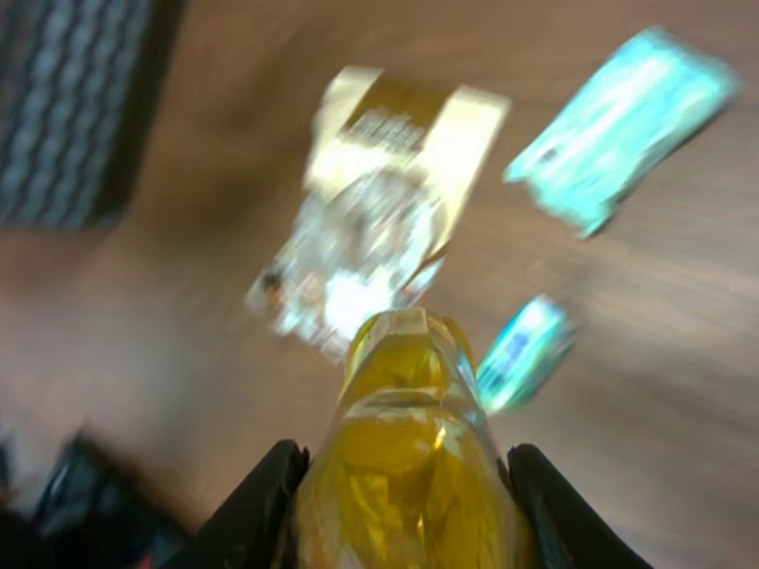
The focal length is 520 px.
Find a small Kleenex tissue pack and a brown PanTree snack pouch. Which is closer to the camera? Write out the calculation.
Small Kleenex tissue pack: pixel (663, 87), depth ≈ 31.1 cm
Brown PanTree snack pouch: pixel (402, 133), depth ≈ 39.3 cm
Comparison: 31.1 < 39.3
Answer: small Kleenex tissue pack
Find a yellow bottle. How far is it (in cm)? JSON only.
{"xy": [402, 504], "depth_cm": 6.9}
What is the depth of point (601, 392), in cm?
33.6
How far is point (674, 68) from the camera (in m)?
0.308
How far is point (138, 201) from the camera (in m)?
0.577
